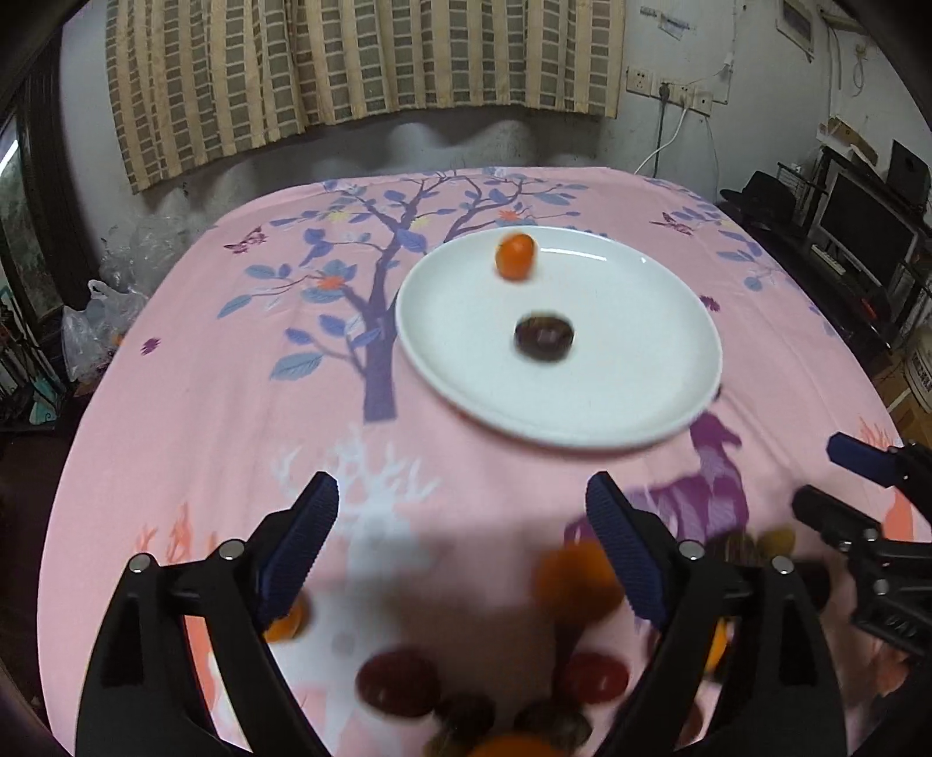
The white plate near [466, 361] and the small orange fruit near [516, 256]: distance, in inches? Approximately 4.5 inches
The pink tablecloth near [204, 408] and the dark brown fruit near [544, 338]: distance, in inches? Approximately 10.5 inches
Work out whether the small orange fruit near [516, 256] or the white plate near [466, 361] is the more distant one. The small orange fruit
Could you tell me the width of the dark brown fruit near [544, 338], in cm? Approximately 4.2 centimetres
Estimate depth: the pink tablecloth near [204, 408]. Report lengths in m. Approximately 0.230 metres
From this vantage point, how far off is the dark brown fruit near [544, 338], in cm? Approximately 24.2 centimetres
